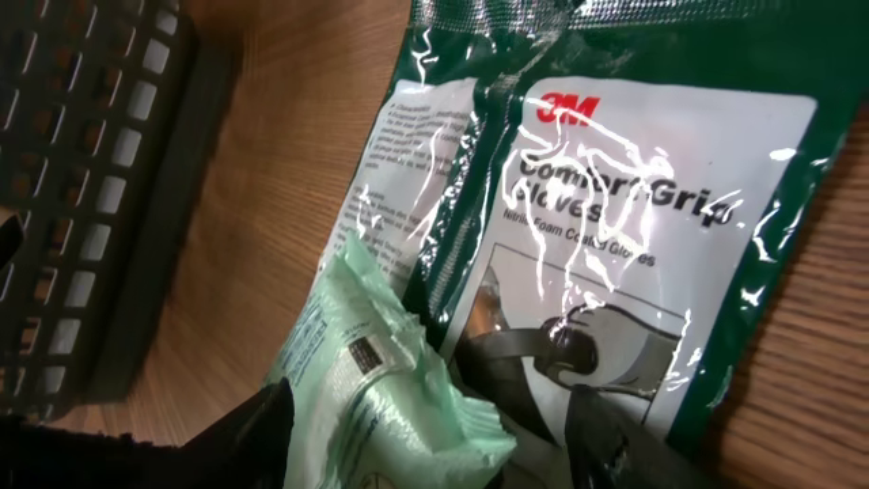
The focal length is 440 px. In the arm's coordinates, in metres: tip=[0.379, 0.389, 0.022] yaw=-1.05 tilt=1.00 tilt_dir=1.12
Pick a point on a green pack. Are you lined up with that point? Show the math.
Green pack: pixel (607, 133)
Where the gripper would land, going straight down: (429, 405)
Error right in the image: about 0.040 m
Error up in the image: about 0.060 m
Image right, in the arm's axes = (cos(yaw), sin(yaw)) = (cos(-1.05), sin(-1.05)) = (0.498, -0.867)
Image up, in the arm's axes = (-sin(yaw), cos(yaw)) = (0.867, 0.498)
Move = error right * image right + error up * image up = 0.040 * (0.498, -0.867) + 0.060 * (0.867, 0.498) = (0.072, -0.005) m
Target = tip + move = (0.379, 0.389) + (0.072, -0.005) = (0.451, 0.384) m
Length of the move = sqrt(0.072^2 + (-0.005)^2) = 0.072 m
Lined up (within 0.02 m)? 0.072 >= 0.02, so no
